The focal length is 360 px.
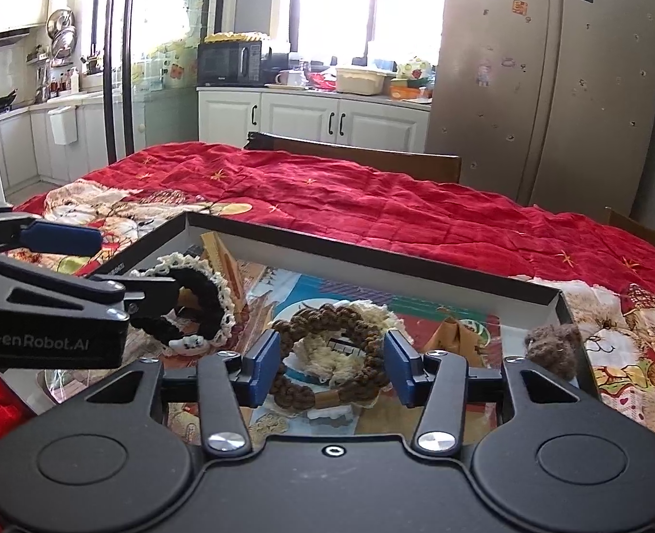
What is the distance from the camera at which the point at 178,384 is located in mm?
84

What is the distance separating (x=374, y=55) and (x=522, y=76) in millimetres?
1075

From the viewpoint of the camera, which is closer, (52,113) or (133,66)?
(133,66)

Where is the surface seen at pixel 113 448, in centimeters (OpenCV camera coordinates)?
(-3.7, 3.2, 4.8)

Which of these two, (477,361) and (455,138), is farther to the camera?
(455,138)

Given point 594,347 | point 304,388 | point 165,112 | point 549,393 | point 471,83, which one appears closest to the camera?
point 549,393

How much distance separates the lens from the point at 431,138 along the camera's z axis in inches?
49.24

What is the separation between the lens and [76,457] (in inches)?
1.71

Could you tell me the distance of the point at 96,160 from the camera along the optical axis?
7.218 ft

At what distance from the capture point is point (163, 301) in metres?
0.161

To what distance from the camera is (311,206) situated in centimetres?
42.3

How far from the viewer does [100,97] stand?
192.9 cm

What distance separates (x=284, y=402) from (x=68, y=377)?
0.135 m

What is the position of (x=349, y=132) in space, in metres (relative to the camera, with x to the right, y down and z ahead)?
(0.108, -0.668, 1.705)

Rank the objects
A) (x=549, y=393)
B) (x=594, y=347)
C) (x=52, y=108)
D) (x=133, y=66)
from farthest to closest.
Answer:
1. (x=52, y=108)
2. (x=133, y=66)
3. (x=594, y=347)
4. (x=549, y=393)

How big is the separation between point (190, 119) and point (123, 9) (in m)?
0.916

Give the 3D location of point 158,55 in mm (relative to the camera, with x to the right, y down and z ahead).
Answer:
(-1006, -1226, 1672)

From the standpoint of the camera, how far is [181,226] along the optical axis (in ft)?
0.971

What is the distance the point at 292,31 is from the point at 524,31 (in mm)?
1561

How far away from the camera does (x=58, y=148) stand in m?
2.350

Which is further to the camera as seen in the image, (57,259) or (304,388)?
(57,259)

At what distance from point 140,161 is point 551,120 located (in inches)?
50.95

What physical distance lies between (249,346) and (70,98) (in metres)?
3.105
